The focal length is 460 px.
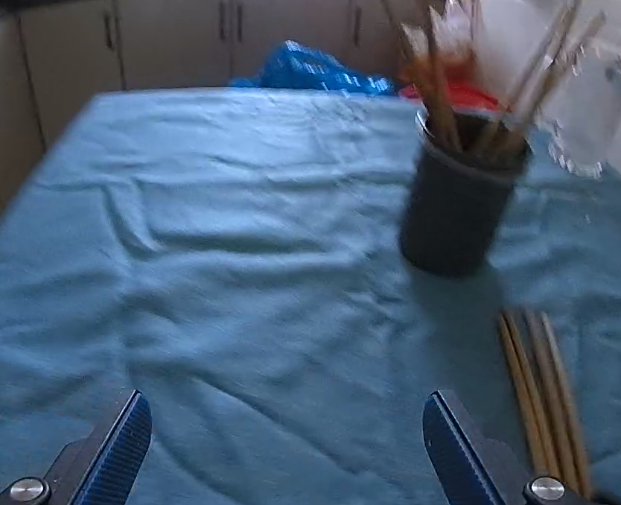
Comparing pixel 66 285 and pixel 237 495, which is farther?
pixel 66 285

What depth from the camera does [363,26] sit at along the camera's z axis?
1348mm

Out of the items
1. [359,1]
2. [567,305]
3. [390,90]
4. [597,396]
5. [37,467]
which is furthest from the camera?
[359,1]

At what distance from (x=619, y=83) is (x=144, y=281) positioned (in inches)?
21.61

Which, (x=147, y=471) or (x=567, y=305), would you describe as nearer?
(x=147, y=471)

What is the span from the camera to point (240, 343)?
0.269m

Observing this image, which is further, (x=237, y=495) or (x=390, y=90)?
(x=390, y=90)

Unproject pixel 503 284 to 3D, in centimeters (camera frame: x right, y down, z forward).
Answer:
(15.1, 2.3, 33.4)

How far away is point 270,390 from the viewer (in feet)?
0.808

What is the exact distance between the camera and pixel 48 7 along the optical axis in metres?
1.161

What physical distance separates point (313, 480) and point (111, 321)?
0.523 feet

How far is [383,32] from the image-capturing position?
1.363 meters

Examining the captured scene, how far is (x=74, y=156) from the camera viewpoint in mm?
426

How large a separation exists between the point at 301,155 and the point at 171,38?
1.130m

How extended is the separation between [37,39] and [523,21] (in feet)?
4.809

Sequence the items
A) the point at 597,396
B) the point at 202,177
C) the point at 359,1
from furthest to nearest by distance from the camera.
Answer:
the point at 359,1
the point at 202,177
the point at 597,396

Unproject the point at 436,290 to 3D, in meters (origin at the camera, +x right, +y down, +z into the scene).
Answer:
(0.091, 0.027, 0.320)

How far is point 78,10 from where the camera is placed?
46.97 inches

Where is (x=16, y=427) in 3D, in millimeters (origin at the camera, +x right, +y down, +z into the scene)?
(-162, 96, 202)

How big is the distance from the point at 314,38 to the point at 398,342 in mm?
1312

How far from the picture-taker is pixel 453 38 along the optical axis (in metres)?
1.139

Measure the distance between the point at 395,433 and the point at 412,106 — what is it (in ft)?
1.539

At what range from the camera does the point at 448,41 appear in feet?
3.765
